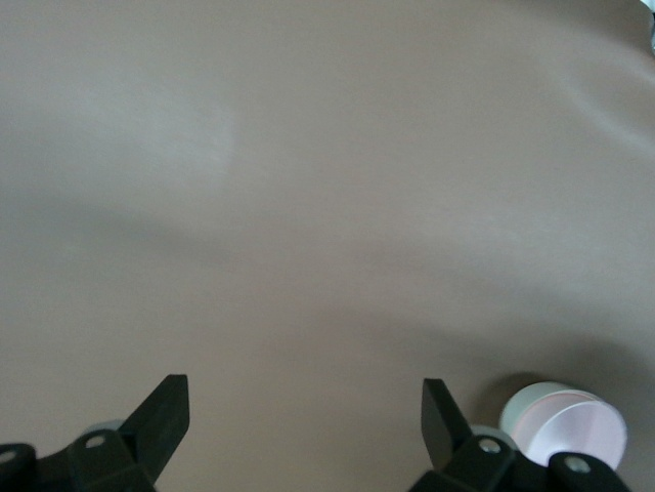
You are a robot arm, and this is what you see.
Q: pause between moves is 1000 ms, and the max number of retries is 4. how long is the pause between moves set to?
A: 1000 ms
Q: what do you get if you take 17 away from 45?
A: 45 minus 17 is 28.
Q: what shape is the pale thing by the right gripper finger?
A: it's round, like a short cup or cylinder.
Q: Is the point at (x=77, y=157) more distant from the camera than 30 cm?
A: Yes
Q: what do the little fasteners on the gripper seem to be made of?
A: they look like shiny metal.
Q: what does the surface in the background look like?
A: it's a plain beige-grey surface with soft shadows and faint patches of light on it.
